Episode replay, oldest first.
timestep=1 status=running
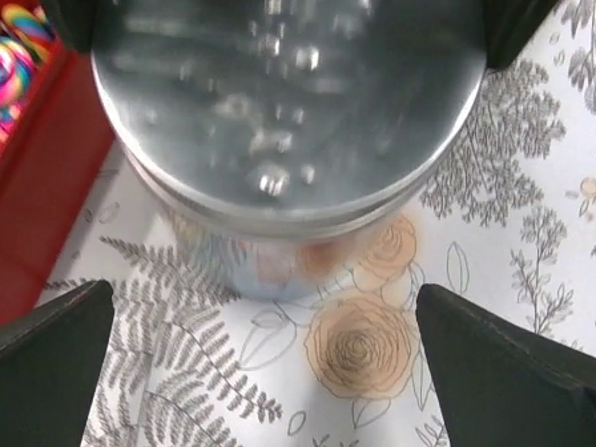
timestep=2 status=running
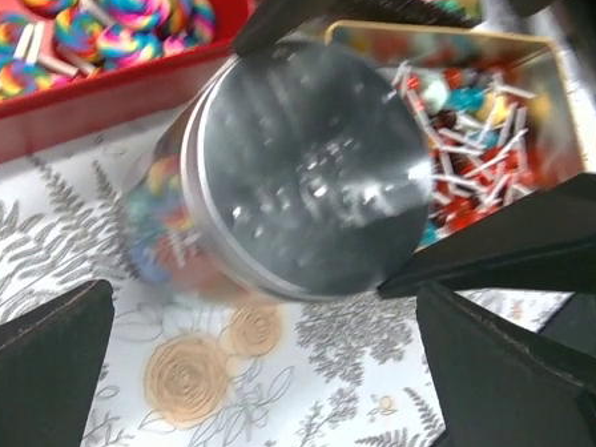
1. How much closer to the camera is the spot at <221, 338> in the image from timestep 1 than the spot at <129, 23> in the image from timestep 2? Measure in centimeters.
3.4 centimeters
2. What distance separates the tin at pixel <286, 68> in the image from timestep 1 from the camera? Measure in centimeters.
10.6 centimeters
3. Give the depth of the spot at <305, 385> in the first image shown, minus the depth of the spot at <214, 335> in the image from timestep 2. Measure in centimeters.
-5.6 centimeters
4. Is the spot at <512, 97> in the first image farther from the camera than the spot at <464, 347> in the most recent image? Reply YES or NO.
YES
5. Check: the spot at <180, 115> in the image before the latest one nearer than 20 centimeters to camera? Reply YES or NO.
YES
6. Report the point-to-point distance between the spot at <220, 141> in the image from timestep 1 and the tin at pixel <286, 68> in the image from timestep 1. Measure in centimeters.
2.1 centimeters
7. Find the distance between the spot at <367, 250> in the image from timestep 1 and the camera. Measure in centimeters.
20.4 centimeters
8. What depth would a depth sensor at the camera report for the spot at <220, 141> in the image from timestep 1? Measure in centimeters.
10.2 centimeters
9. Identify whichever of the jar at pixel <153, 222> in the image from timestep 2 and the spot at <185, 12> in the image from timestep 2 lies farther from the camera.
the spot at <185, 12> in the image from timestep 2
